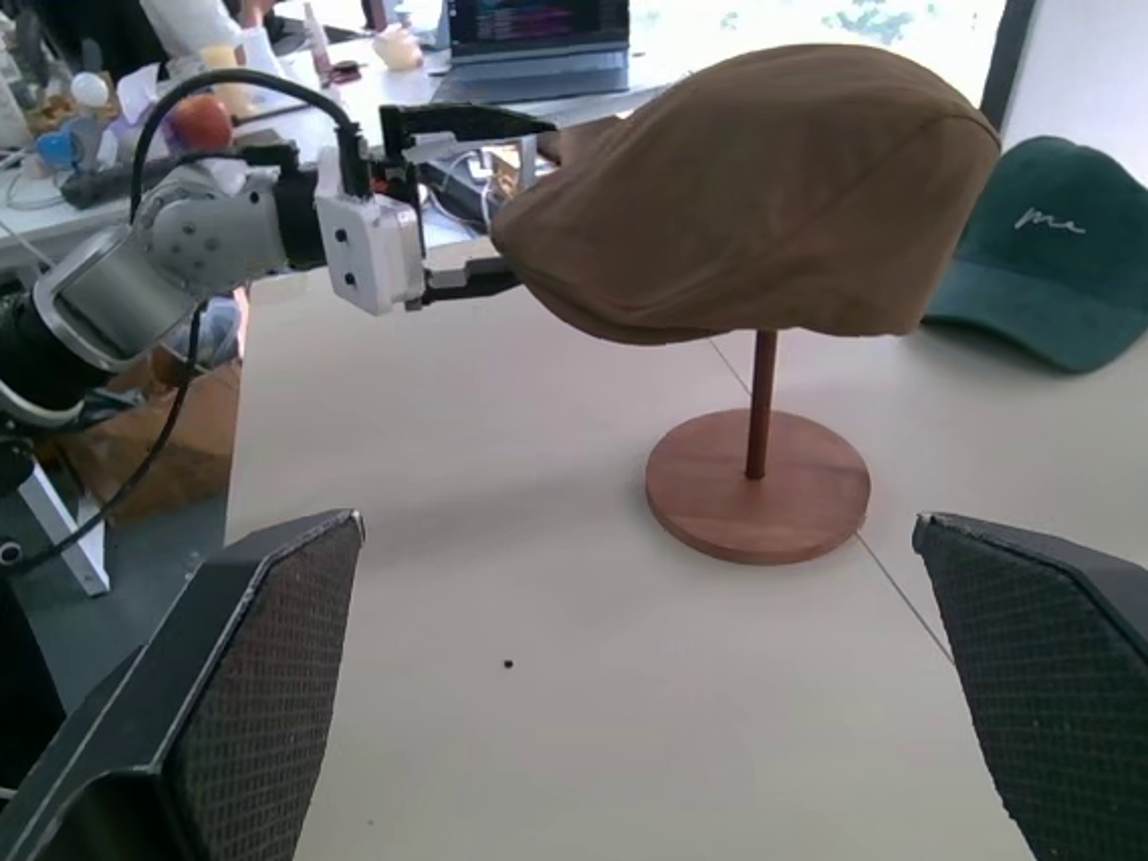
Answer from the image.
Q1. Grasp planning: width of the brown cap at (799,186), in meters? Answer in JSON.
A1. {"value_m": 0.126}

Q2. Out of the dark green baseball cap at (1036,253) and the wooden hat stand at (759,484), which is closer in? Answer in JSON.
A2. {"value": "wooden hat stand"}

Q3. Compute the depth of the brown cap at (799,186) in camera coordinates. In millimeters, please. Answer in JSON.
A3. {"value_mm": 340}

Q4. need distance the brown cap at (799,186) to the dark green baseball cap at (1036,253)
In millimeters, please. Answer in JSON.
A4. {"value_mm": 437}

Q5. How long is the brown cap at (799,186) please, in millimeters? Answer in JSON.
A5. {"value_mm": 213}

